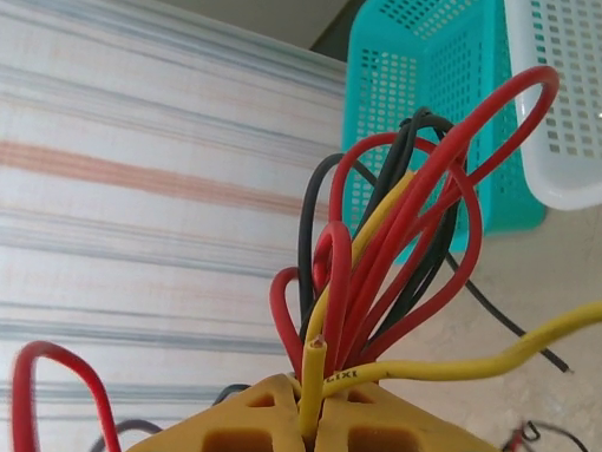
How far would I have to move to get from pixel x=95, y=222 to pixel x=141, y=220 in a straight line, in millimetres? Roughly is fine.
Answer:
60 millimetres.
does the camera sit more than 800 millimetres from pixel x=543, y=449
Answer:
No.
Camera-to-pixel x=290, y=52 range, in millimetres? Roughly is fine.
Answer:
780 millimetres.
Kindly provide the distance between pixel x=115, y=379 and pixel x=308, y=93. (in millimetres) Roughly is fine.
Answer:
543 millimetres.
Which of pixel x=308, y=93 or pixel x=141, y=220 is the shorter distance from the camera?
Answer:
Pixel x=141, y=220.
Is it pixel x=275, y=28 or pixel x=115, y=379 that's farther from the camera?
Answer:
Pixel x=275, y=28.
